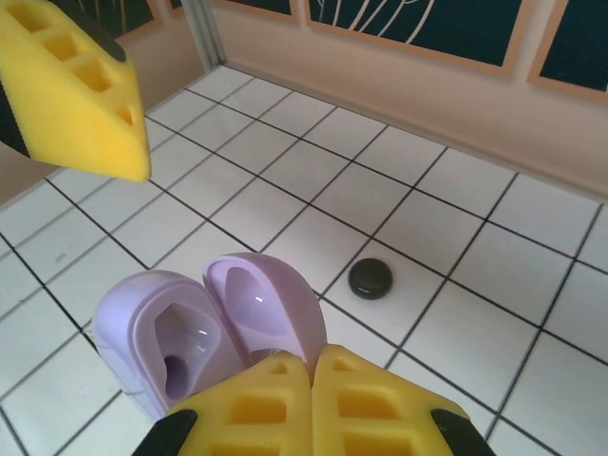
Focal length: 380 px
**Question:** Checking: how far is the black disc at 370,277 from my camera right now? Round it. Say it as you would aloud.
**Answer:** sixteen inches

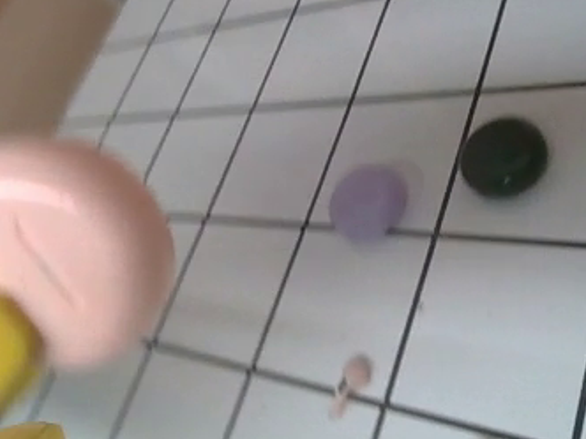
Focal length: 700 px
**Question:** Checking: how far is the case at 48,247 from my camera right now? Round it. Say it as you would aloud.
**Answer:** five inches

